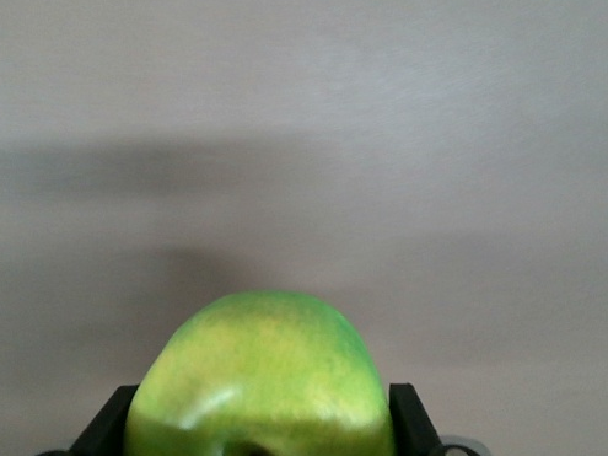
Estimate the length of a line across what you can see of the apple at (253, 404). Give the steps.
True size ≈ 7.1 cm
Edges: (132, 404), (387, 404)
Size in the image = 387 - 132 = 255 px
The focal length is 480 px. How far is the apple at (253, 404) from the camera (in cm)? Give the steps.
Distance from the camera = focal length × true size / size in the image = 480 × 7.1 / 255 = 13.4 cm
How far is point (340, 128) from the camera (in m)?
0.252
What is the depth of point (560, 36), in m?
0.246
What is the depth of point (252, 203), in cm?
25.8
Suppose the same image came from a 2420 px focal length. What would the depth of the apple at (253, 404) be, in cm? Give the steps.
Distance from the camera = focal length × true size / size in the image = 2420 × 7.1 / 255 = 67.4 cm
